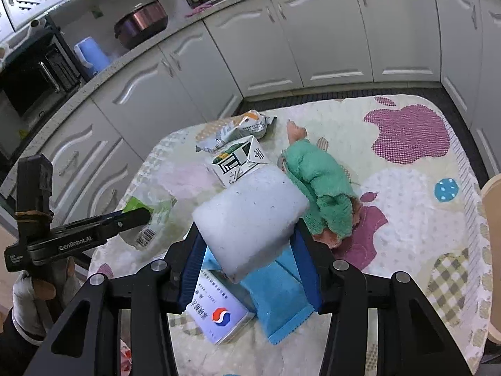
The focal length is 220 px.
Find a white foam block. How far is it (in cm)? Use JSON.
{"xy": [246, 224], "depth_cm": 10.1}
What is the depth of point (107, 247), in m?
0.321
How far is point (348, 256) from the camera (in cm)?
16.8
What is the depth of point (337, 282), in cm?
6.8
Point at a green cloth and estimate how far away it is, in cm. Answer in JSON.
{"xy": [313, 171], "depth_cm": 20.1}
